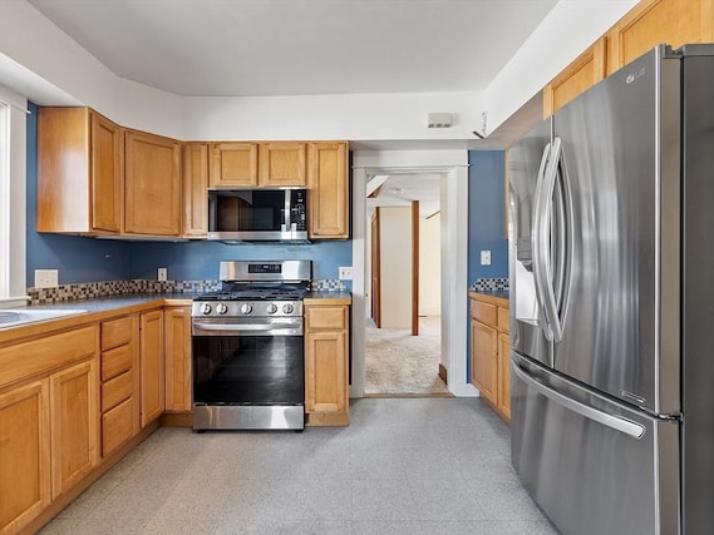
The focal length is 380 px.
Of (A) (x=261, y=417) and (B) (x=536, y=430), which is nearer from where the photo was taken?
(B) (x=536, y=430)

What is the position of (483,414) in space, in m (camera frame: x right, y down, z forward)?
(0.96, 1.12, 2.94)

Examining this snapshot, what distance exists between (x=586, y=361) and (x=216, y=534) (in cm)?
165

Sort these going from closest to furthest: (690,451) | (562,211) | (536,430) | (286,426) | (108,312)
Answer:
(690,451) → (562,211) → (536,430) → (108,312) → (286,426)

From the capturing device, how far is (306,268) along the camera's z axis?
10.6 ft

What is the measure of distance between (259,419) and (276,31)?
2428 mm

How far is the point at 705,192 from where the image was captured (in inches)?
43.1

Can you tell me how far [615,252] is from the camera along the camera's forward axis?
4.04 ft

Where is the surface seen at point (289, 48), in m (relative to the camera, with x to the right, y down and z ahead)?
(-0.42, -1.34, 2.34)

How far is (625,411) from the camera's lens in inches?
47.6

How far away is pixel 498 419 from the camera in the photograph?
2.85m

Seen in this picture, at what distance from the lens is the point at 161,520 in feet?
5.60

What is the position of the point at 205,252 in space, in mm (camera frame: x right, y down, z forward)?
(-1307, -129, 3261)

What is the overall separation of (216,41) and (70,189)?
128 centimetres

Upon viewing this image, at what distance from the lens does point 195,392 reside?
8.57 ft

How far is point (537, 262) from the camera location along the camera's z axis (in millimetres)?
1520

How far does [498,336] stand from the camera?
2.66 meters

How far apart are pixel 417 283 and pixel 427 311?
8.90 ft

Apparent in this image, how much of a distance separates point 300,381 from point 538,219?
1854mm

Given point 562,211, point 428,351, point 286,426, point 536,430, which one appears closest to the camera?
point 562,211

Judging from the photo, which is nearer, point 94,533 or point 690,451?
point 690,451

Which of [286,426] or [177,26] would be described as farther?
[286,426]

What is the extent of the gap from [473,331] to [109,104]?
318 cm
